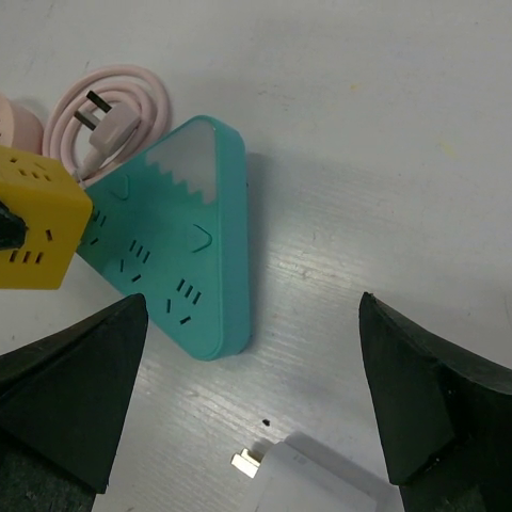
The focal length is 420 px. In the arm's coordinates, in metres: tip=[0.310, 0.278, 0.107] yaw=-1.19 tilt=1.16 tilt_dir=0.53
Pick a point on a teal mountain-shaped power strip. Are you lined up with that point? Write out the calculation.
Teal mountain-shaped power strip: at (165, 237)
Where the gripper would land if lowered straight down: (314, 327)
Offset right in the picture ≈ -0.074 m
Offset up in the picture ≈ 0.049 m
Picture right, in the arm's axes = (cos(yaw), sin(yaw)) = (cos(-1.19), sin(-1.19)) = (0.372, -0.928)
Picture up, in the arm's axes = (-sin(yaw), cos(yaw)) = (0.928, 0.372)
Move = offset right · picture right + offset up · picture up = -0.074 · (0.372, -0.928) + 0.049 · (0.928, 0.372) = (0.018, 0.087) m
New position = tip + move = (0.310, 0.278) + (0.018, 0.087) = (0.328, 0.365) m
Length of the move = √(0.018² + 0.087²) = 0.089 m
Lined up (within 0.02 m)? 0.089 ≥ 0.02, so no
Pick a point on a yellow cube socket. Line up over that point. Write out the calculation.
Yellow cube socket: at (35, 187)
Where the gripper would land if lowered straight down: (314, 327)
Offset right in the picture ≈ -0.114 m
Offset up in the picture ≈ 0.063 m
Picture right, in the arm's axes = (cos(yaw), sin(yaw)) = (cos(-1.19), sin(-1.19)) = (0.372, -0.928)
Picture up, in the arm's axes = (-sin(yaw), cos(yaw)) = (0.928, 0.372)
Move = offset right · picture right + offset up · picture up = -0.114 · (0.372, -0.928) + 0.063 · (0.928, 0.372) = (0.016, 0.129) m
New position = tip + move = (0.310, 0.278) + (0.016, 0.129) = (0.326, 0.407) m
Length of the move = √(0.016² + 0.129²) = 0.130 m
Lined up already (within 0.02 m)? 0.130 ≥ 0.02, so no
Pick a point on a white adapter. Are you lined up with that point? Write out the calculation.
White adapter: at (289, 484)
Where the gripper would land if lowered straight down: (314, 327)
Offset right in the picture ≈ -0.007 m
Offset up in the picture ≈ -0.074 m
Picture right, in the arm's axes = (cos(yaw), sin(yaw)) = (cos(-1.19), sin(-1.19)) = (0.372, -0.928)
Picture up, in the arm's axes = (-sin(yaw), cos(yaw)) = (0.928, 0.372)
Move = offset right · picture right + offset up · picture up = -0.007 · (0.372, -0.928) + (-0.074) · (0.928, 0.372) = (-0.071, -0.021) m
New position = tip + move = (0.310, 0.278) + (-0.071, -0.021) = (0.239, 0.257) m
Length of the move = √((-0.071)² + (-0.021)²) = 0.074 m
Lined up (within 0.02 m)? 0.074 ≥ 0.02, so no
